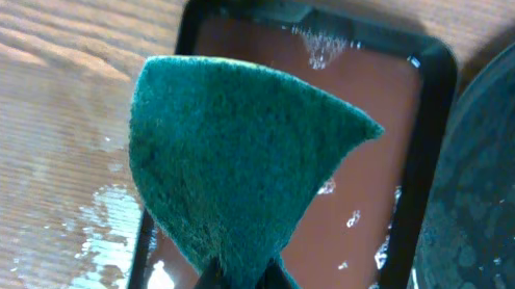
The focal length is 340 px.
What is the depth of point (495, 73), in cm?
26.4
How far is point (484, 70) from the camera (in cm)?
25.3
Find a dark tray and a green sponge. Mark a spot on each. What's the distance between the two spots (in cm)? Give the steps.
Dark tray: at (223, 0), depth ≈ 22.6 cm
Green sponge: at (243, 136), depth ≈ 8.6 cm
Offset in the image plane ≈ 10.1 cm
Depth offset = 22.6 - 8.6 = 14.0 cm
Straight-line distance = sqrt(offset in the image plane^2 + depth offset^2) = sqrt(10.1^2 + 14.0^2) = 17.3 cm
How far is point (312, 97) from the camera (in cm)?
8.9
